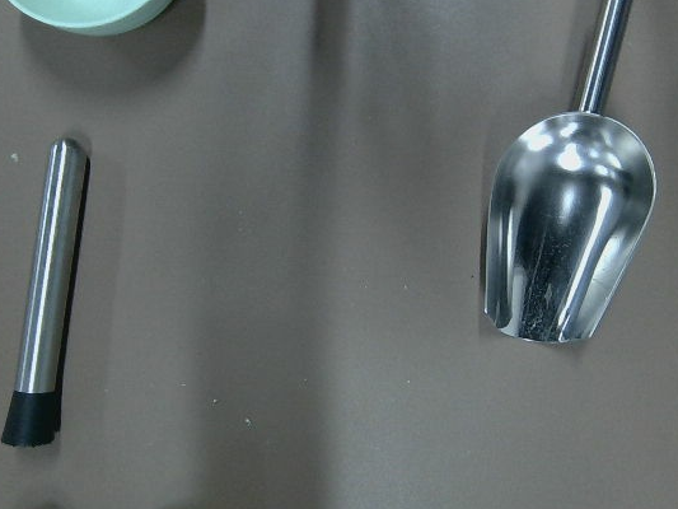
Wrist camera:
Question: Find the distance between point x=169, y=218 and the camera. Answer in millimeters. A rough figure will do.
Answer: 413mm

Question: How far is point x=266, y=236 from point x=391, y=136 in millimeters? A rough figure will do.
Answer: 110mm

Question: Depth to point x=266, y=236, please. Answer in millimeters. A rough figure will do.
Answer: 407mm

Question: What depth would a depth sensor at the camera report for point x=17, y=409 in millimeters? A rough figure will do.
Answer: 391mm

